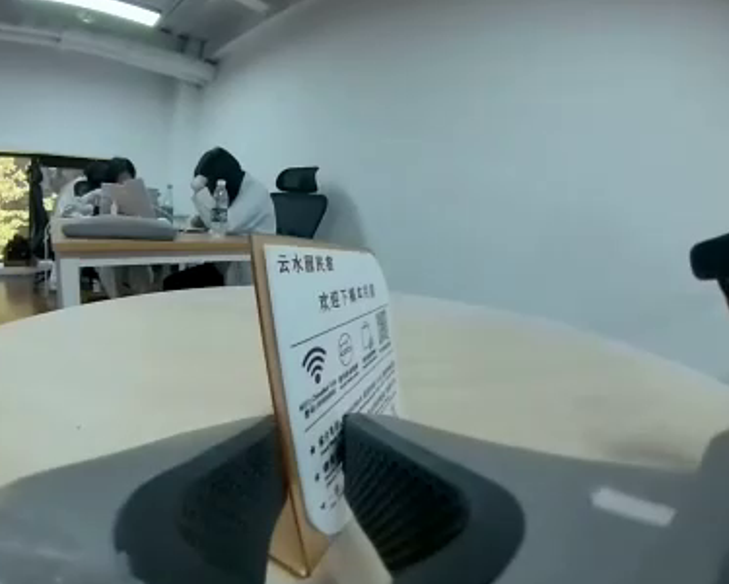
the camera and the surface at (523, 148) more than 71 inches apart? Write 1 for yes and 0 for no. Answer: 0
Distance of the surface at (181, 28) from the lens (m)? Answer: 2.059 metres
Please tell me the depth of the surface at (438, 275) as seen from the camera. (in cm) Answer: 151.8 centimetres
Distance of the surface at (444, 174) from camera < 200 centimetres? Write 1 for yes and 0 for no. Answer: 1
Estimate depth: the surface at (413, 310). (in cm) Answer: 51.1 centimetres
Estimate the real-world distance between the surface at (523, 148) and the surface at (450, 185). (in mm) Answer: 387 millimetres
